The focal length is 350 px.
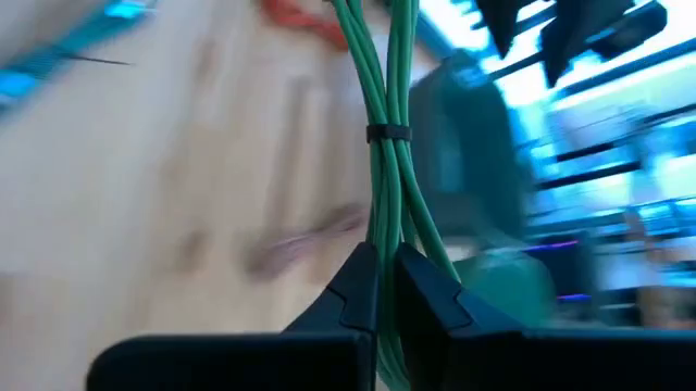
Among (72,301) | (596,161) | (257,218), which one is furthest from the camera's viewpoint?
(596,161)

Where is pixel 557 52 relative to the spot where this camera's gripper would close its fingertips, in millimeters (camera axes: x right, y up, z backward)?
(105, 100, -90)

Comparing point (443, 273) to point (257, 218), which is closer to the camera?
point (443, 273)

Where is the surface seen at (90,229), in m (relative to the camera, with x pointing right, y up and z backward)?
(-0.178, -0.023, -0.234)

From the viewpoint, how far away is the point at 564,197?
3241mm

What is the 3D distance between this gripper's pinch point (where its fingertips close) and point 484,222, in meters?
0.485

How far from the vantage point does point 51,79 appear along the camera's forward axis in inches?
9.30

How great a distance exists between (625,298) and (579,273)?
1.621 ft

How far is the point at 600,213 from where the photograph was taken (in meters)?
3.002

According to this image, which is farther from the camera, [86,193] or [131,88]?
[131,88]

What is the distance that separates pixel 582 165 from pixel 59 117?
146.70 inches

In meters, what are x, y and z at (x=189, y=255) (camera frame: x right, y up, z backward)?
(-0.131, -0.048, -0.277)

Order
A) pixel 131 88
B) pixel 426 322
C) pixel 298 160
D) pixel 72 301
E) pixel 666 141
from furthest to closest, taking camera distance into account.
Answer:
pixel 666 141 → pixel 298 160 → pixel 131 88 → pixel 72 301 → pixel 426 322

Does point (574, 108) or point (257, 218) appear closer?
point (257, 218)

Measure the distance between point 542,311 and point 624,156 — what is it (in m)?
3.247

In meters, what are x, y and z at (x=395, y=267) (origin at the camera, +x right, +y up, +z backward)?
(0.010, -0.019, -0.091)

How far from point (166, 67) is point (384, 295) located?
29.5cm

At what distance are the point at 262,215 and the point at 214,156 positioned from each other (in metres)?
0.069

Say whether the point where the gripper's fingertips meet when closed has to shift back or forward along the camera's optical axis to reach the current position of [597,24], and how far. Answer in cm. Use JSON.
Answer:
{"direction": "forward", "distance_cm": 8.3}

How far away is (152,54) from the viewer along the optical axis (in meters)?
0.289

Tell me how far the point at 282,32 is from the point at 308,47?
0.038 m

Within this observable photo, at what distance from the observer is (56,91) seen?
236 mm

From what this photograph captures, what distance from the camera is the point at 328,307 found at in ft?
0.214

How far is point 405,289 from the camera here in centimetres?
8.3

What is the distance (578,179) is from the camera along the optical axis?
317.5cm

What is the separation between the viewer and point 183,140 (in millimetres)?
293

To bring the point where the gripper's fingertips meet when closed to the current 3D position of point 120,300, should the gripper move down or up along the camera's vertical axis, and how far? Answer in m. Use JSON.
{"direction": "down", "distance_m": 0.053}
